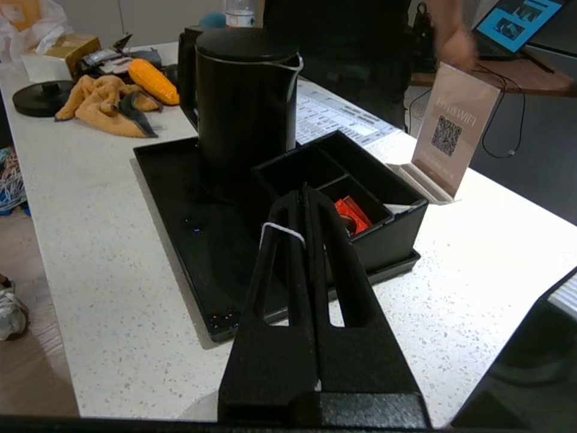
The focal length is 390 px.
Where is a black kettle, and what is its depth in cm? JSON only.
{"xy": [240, 67], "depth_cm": 40.7}
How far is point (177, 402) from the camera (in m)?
0.30
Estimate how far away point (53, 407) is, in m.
1.18
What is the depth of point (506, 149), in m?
1.47
